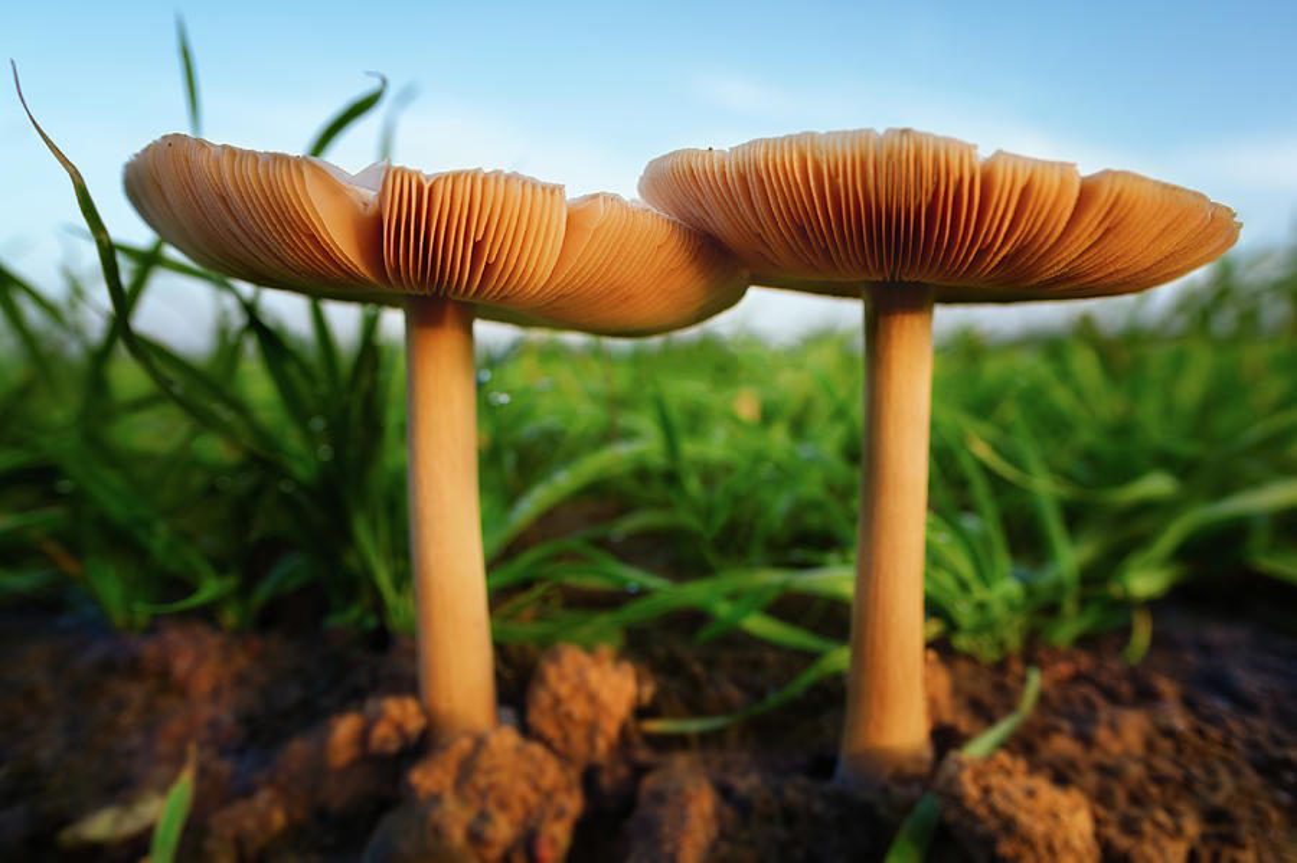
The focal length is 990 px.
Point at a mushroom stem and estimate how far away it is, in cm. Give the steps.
Pixel: (889, 543)
Edges: (881, 777), (902, 284)
Size in pixels = √((902 - 881)² + (777 - 284)²) = 493 px
True size ≈ 7.8 cm
Depth = focal length × true size / size in pixels = 990 × 7.8 / 493 = 15.7 cm
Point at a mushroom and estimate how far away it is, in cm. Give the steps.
Pixel: (905, 268)
Edges: (859, 775), (946, 141)
Size in pixels = √((946 - 859)² + (775 - 141)²) = 640 px
True size ≈ 9.0 cm
Depth = focal length × true size / size in pixels = 990 × 9.0 / 640 = 13.9 cm
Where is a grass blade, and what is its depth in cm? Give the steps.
Pixel: (761, 706)
Edges: (644, 732), (850, 660)
Size in pixels = √((850 - 644)² + (732 - 660)²) = 218 px
True size ≈ 4.0 cm
Depth = focal length × true size / size in pixels = 990 × 4.0 / 218 = 18.2 cm
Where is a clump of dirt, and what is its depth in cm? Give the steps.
Pixel: (581, 703)
Edges: (569, 762), (600, 646)
Size in pixels = √((600 - 569)² + (762 - 646)²) = 120 px
True size ≈ 2.1 cm
Depth = focal length × true size / size in pixels = 990 × 2.1 / 120 = 17.3 cm
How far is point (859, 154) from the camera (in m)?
0.122
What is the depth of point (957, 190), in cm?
12.5
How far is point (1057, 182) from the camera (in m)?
0.122
